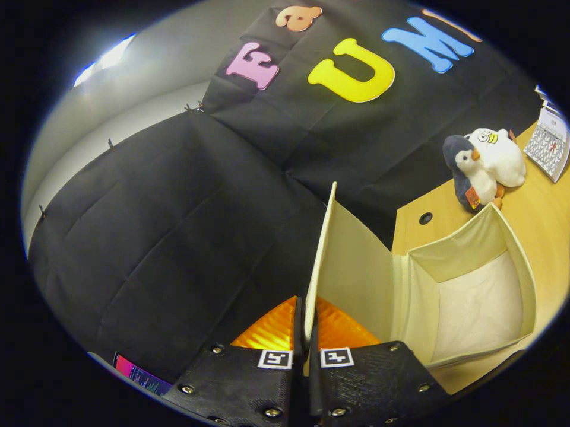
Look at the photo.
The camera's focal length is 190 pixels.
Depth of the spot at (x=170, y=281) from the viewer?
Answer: Around 0.56 metres.
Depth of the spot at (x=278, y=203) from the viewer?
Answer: Around 0.88 metres.
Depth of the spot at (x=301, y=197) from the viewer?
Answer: Around 0.94 metres.
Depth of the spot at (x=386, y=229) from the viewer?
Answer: Around 0.92 metres.
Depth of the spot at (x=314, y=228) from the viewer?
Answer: Around 0.89 metres.
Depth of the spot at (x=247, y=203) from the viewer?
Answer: Around 0.83 metres.
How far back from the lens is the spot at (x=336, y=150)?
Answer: Estimated at 0.80 metres.
